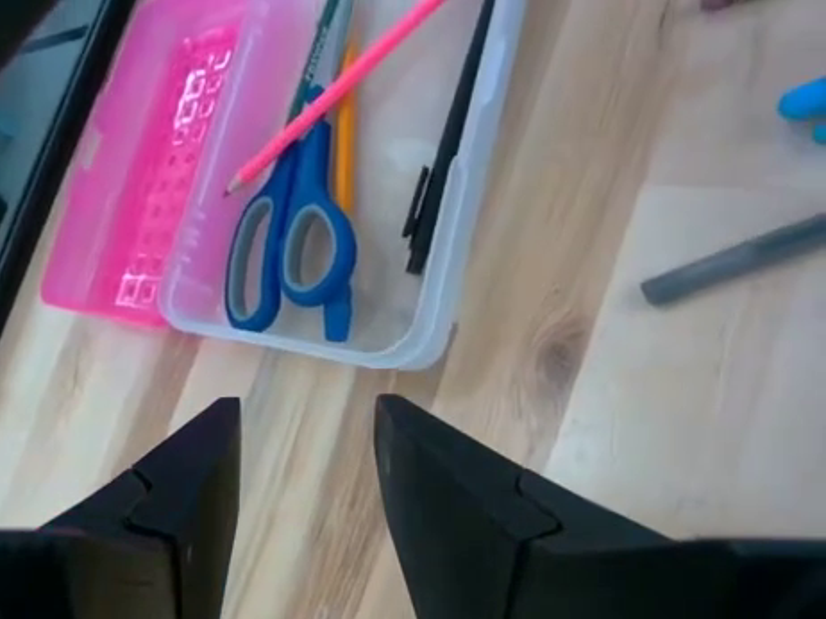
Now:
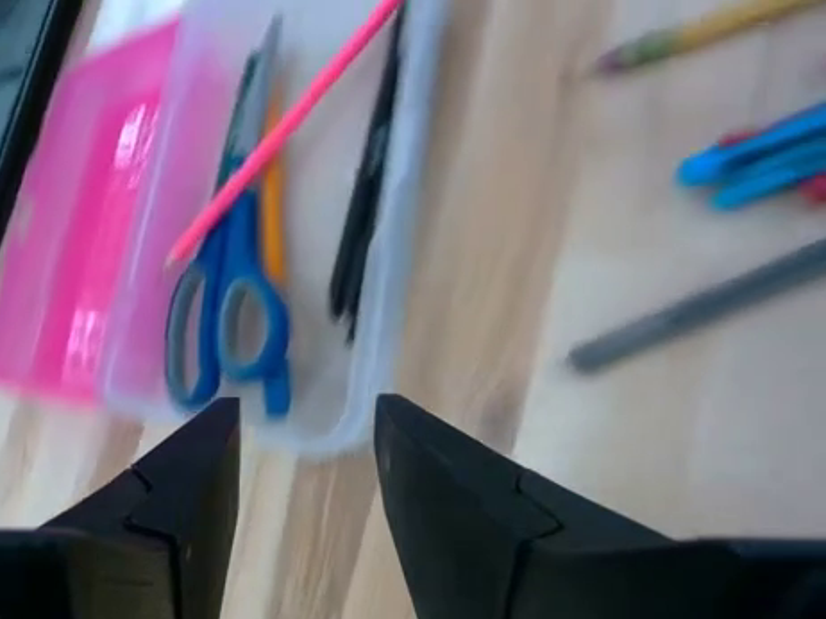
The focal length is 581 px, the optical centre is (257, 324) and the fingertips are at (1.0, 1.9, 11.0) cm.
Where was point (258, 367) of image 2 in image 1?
[320, 292]
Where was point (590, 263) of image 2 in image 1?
[673, 196]
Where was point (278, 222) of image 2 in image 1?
[351, 152]
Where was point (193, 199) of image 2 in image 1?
[266, 127]
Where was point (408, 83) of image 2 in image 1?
[506, 5]
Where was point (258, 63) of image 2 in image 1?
out of view
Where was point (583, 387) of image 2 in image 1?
[656, 318]
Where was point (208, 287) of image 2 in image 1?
[275, 214]
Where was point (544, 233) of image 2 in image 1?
[627, 165]
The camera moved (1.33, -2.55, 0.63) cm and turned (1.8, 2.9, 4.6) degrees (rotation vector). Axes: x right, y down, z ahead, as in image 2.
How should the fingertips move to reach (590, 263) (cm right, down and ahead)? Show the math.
Same point in image 1: (673, 196)
Lens distortion: small
Corrected for the turn = (673, 196) rotated by (-1.8, -2.9, -4.6) degrees = (617, 189)
Disparity in y = 189 - 263 = -74 px
Pixels from centre = 189 - 324 = -135 px
Depth = (focal length * move down - pixels from centre * move ahead) / disparity = (581 * (-2.55) - (-135) * 0.63) / (-74) = (-1481.55 - (-85.05)) / (-74) = -1396.5 / (-74) = 18.9 cm
Right of the camera ≈ 11.0 cm
Down from the camera ≈ -2.0 cm
Offset = (right, down, depth) - fingertips = (11.0, -2.0, 18.9) - (1.0, 1.9, 11.0) = (10.0, -3.9, 7.9) cm
Is that point where the fingertips would close? no
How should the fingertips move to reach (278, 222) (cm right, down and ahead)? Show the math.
Same point in image 1: (351, 152)
Lens distortion: small
Corrected for the turn = (351, 152) rotated by (-1.8, -2.9, -4.6) degrees = (307, 167)
Disparity in y = 167 - 222 = -55 px
Pixels from centre = 167 - 324 = -157 px
Depth = (focal length * move down - pixels from centre * move ahead) / disparity = (581 * (-2.55) - (-157) * 0.63) / (-55) = (-1481.55 - (-98.91)) / (-55) = -1382.64 / (-55) = 25.1 cm
Right of the camera = (x - centre x) * depth / focal length = (278 - 257) * 25.1 / 581 = 0.9 cm
Down from the camera = (y - centre y) * depth / focal length = (222 - 324) * 25.1 / 581 = -4.4 cm
Offset = (right, down, depth) - fingertips = (0.9, -4.4, 25.1) - (1.0, 1.9, 11.0) = (-0.1, -6.3, 14.1) cm
Is that point where the fingertips would close? no
